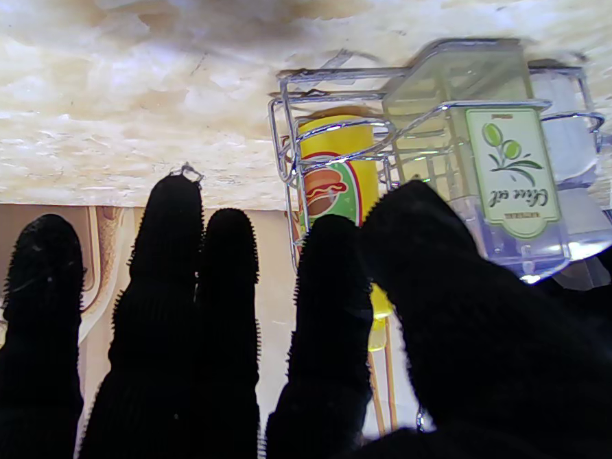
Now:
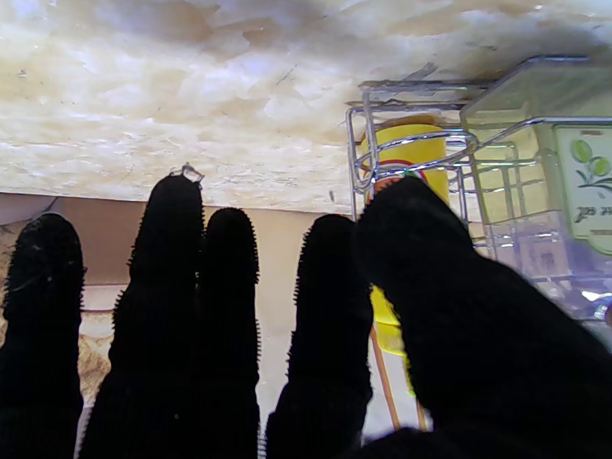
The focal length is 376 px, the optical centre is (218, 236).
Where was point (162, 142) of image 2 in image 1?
[86, 141]
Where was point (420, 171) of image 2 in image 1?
[348, 162]
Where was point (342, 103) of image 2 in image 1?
[263, 94]
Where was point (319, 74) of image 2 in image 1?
[233, 62]
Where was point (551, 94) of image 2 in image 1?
[462, 78]
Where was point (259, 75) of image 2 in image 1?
[170, 65]
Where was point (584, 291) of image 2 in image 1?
hidden
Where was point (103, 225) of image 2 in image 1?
hidden
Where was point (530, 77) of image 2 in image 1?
[441, 62]
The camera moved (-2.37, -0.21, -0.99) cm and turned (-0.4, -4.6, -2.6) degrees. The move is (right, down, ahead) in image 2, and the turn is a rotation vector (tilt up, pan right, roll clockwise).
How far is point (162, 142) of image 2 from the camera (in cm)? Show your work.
Match in image 1: (86, 141)
Lens distortion: small
With the camera's turn undone = (86, 141) rotated by (0.4, 4.6, 2.6) degrees = (123, 135)
Parallax in x = 123 - 162 = -39 px
Pixels from centre = 123 - 218 = -95 px
Depth = (focal length × move right - pixels from centre × move ahead) / parallax = (376 × (-2.37) - (-95) × (-0.99)) / (-39) = (-891.12 - 94.05) / (-39) = -985.17 / (-39) = 25.3 cm
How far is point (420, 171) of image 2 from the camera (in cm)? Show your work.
Match in image 1: (348, 162)
Lens distortion: small
With the camera's turn undone = (348, 162) rotated by (0.4, 4.6, 2.6) degrees = (386, 164)
Parallax in x = 386 - 420 = -34 px
Pixels from centre = 386 - 218 = 168 px
Depth = (focal length × move right - pixels from centre × move ahead) / parallax = (376 × (-2.37) - 168 × (-0.99)) / (-34) = (-891.12 - (-166.32)) / (-34) = -724.8 / (-34) = 21.3 cm
